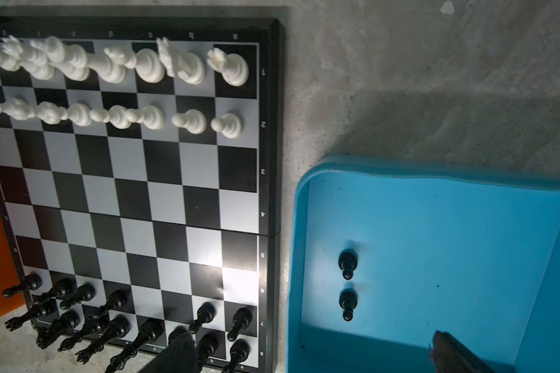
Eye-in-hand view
After giving the photo a quarter turn to the left, is the gripper below or above the black pawn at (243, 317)?
A: above
B: below
A

Suppose the picture is rotated 270 degrees clockwise. Is the board at (136, 209) then in the top or bottom half?
A: top
B: bottom
B

